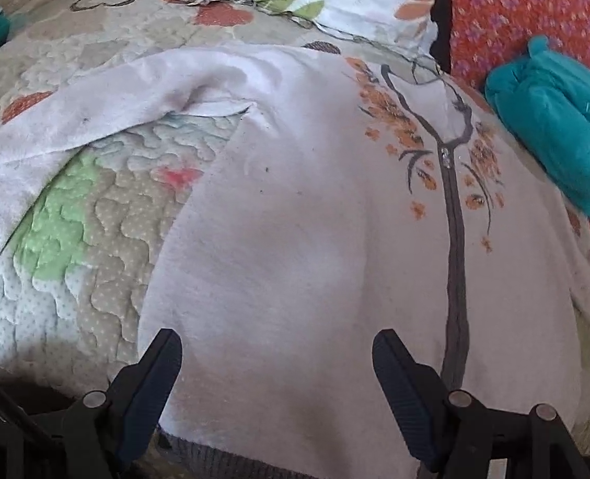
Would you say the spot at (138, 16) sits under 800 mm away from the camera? Yes.
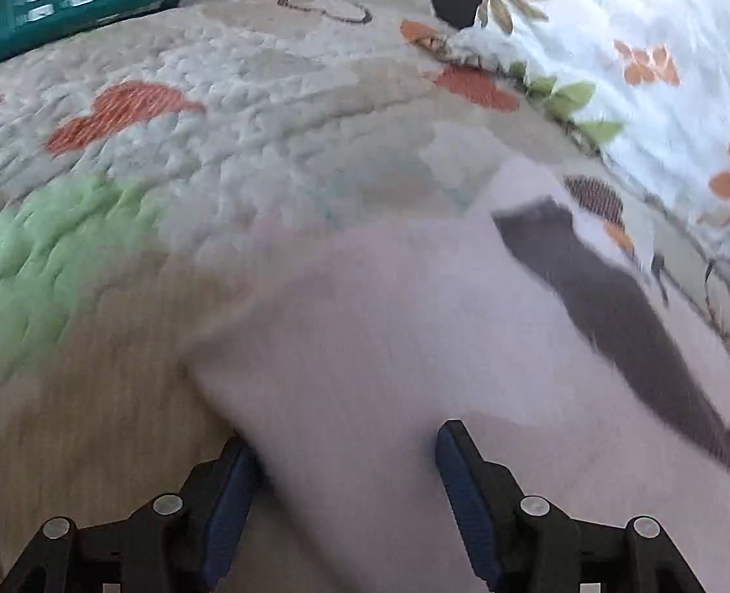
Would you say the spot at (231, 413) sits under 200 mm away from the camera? Yes.
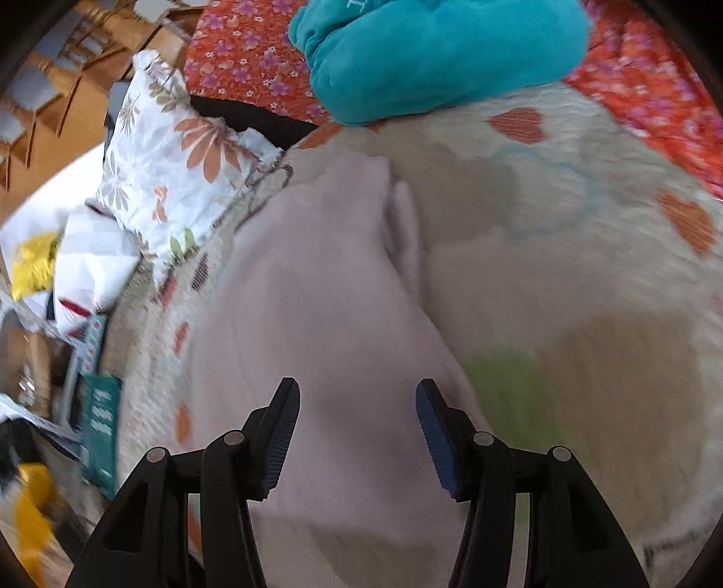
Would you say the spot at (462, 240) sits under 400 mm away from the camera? Yes.
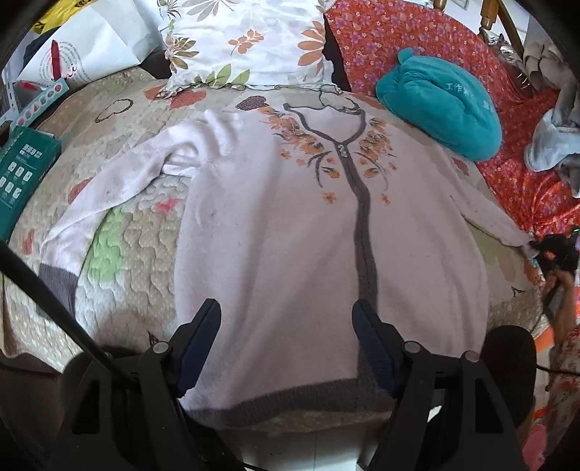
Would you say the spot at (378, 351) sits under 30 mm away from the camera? No.
